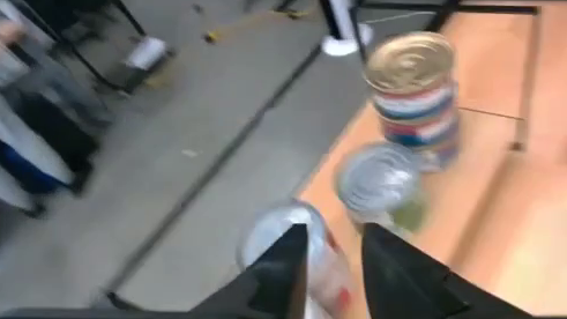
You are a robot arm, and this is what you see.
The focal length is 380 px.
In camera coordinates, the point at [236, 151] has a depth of 205.9 cm.
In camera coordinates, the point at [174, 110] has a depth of 259.2 cm.
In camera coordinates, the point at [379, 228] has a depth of 10.1 cm.
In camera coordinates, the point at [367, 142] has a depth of 48.6 cm.
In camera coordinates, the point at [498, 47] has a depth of 55.8 cm.
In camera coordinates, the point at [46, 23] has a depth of 291.9 cm.
